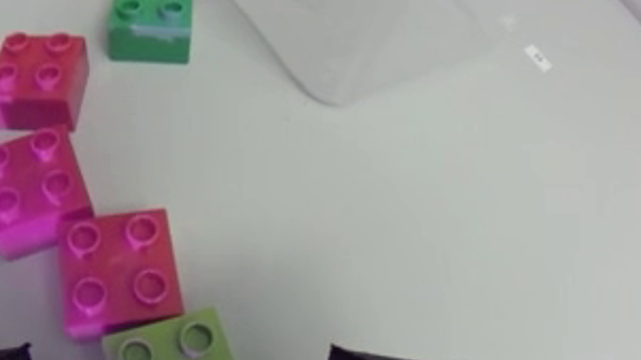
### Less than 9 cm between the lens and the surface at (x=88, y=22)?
No.

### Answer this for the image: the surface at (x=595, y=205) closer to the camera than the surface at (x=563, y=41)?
Yes.

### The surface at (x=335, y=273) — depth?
Estimated at 15.9 cm.

